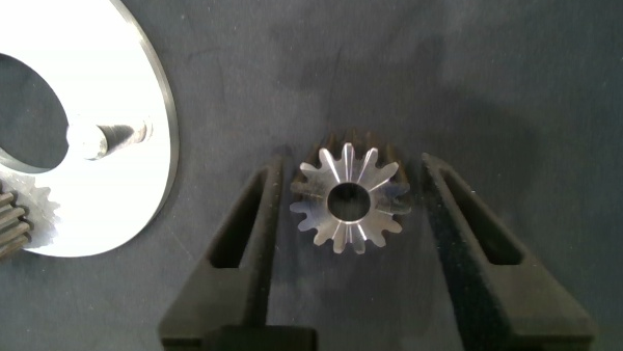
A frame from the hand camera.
Prompt: Roughly how far is the planetary gear at (348,200) from the spot at (405,197) in the actual scene, in millimeters? Reply in plain English.
Response: The spot at (405,197) lies at a distance from the planetary gear at (348,200) of about 21 mm.

Prompt: What depth would a depth sensor at the camera report for the planetary gear at (348,200), in millimeters? Reply in plain English.
Response: From where the picture was taken, the planetary gear at (348,200) is about 125 mm away.

Prompt: camera to the spot at (163,82) distance pls
I need it in millimeters. Reply in plain English.
Response: The spot at (163,82) is at a depth of 133 mm.

